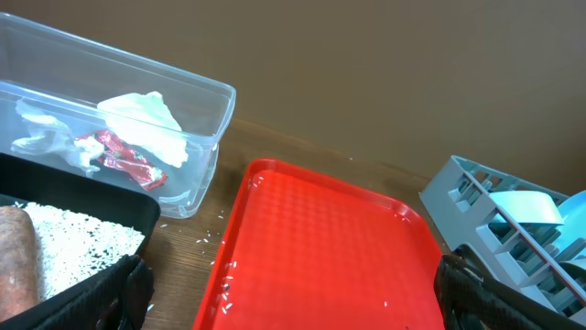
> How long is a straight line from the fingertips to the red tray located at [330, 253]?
27.9cm
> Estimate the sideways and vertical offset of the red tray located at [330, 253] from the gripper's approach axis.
right by 4.5cm; down by 18.2cm
